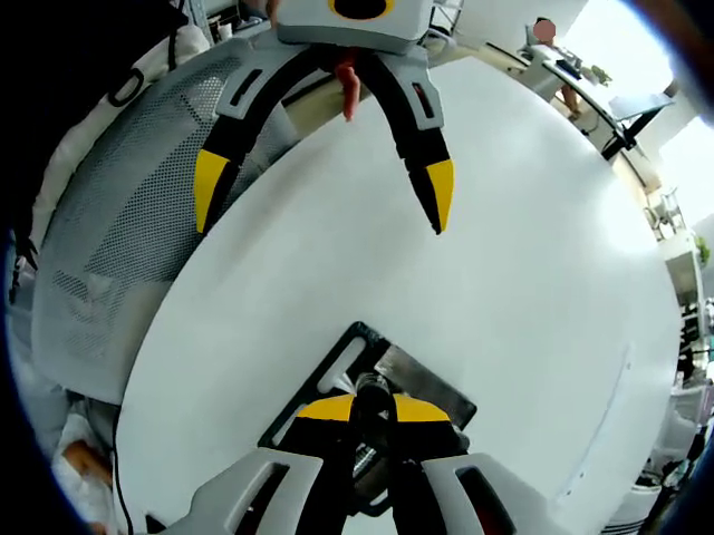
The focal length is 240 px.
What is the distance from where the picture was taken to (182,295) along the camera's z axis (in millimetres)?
190

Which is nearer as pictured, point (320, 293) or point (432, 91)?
point (432, 91)

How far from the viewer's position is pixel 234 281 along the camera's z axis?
0.644 feet

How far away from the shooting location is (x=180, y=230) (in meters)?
0.214

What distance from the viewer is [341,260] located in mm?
206

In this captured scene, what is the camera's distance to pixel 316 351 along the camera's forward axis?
18.8 centimetres

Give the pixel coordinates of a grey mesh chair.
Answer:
(124, 246)

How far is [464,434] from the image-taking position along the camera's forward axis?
0.176m

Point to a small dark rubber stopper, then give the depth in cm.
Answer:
[370, 392], 12.1 cm

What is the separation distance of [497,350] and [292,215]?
0.234 metres

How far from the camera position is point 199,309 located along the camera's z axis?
18.8 centimetres

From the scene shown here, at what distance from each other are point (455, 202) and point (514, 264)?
0.091 metres

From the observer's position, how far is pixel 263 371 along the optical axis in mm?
181

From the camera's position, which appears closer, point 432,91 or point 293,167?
point 432,91

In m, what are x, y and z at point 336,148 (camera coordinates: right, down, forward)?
(-0.035, -0.152, 0.234)

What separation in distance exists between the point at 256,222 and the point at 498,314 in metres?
0.252

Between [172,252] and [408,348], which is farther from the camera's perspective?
[172,252]

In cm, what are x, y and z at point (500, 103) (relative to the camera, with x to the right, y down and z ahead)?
(24.4, -33.3, 28.9)

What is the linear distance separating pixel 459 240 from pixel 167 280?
0.348m
